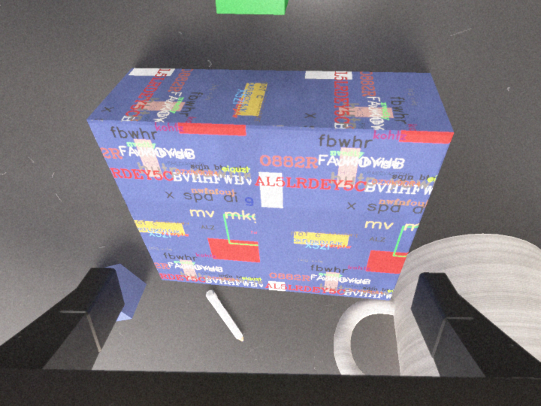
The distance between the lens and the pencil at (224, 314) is 29.4 cm.
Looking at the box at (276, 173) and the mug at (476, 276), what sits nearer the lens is the box.
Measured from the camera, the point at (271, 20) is 13.3 cm away.
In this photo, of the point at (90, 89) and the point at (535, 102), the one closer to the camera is the point at (535, 102).
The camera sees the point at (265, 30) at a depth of 13.5 cm.
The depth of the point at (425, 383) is 5.6 cm.
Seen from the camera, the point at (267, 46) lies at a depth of 14.0 cm.
